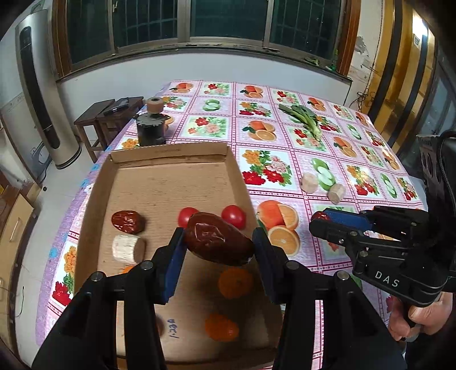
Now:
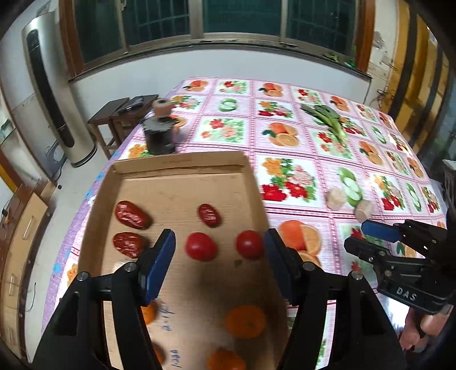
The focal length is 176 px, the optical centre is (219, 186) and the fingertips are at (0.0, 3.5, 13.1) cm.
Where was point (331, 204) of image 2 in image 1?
[305, 187]
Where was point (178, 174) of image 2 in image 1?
[168, 163]
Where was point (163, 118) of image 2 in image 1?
[155, 114]
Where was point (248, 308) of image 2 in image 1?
[235, 269]
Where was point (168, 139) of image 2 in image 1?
[159, 133]
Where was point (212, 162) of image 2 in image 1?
[199, 152]
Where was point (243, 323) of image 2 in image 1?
[232, 283]
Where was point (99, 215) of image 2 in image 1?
[98, 198]
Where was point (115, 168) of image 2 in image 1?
[111, 157]
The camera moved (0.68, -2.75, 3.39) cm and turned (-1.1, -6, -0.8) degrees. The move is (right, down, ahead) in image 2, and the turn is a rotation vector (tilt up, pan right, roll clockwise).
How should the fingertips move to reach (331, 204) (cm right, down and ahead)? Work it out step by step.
Match in image 1: (305, 187)
Lens distortion: too large to triangulate
Depth ≈ 21.5 cm
Right of the camera ≈ 16.2 cm
Down from the camera ≈ 2.5 cm
From the fingertips = (right, down, depth) - fingertips = (16.2, 2.5, 21.5) - (0.0, 3.5, 13.1) = (16.2, -1.0, 8.4) cm
Between the fingers? no
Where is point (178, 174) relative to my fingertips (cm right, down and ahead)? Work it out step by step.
Match in image 1: (168, 163)
Lens distortion: too large to triangulate
Depth ≈ 25.9 cm
Right of the camera = (x - centre x) * depth / focal length = (178 - 219) * 25.9 / 176 = -6.0 cm
Down from the camera = (y - centre y) * depth / focal length = (174 - 186) * 25.9 / 176 = -1.8 cm
From the fingertips = (right, down, depth) - fingertips = (-6.0, -1.8, 25.9) - (0.0, 3.5, 13.1) = (-6.0, -5.3, 12.8) cm
Between the fingers? no
